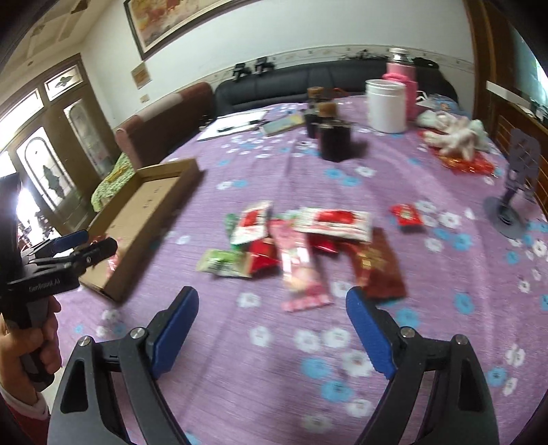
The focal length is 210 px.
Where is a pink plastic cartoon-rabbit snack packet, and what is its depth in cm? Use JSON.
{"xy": [303, 280], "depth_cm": 17.5}
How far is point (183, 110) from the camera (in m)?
1.373
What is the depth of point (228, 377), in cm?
14.1
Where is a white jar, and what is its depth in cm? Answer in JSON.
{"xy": [385, 94], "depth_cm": 29.7}
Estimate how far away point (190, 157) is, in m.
0.491
